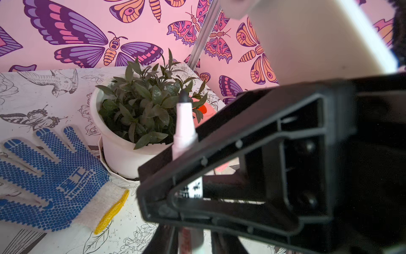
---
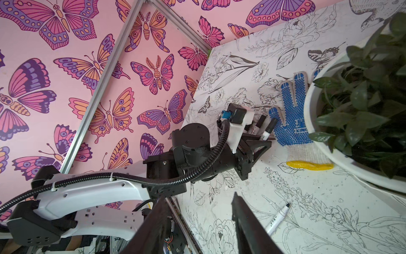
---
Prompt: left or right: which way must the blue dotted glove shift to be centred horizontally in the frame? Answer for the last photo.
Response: left

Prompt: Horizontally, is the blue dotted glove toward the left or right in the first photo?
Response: left

